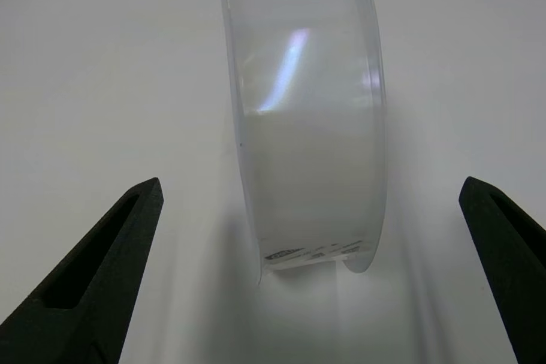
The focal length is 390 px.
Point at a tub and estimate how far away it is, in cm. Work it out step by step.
Pixel: (309, 139)
Edge pixels: (236, 135), (385, 122)
Apparent size = sqrt((385 - 236)^2 + (135 - 122)^2) = 150 px
Physical size ≈ 3.6 cm
Depth = focal length * physical size / apparent size = 390 * 3.6 / 150 = 9.4 cm
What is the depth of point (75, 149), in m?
0.20
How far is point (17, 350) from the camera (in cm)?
6.3
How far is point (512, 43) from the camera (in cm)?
26.1
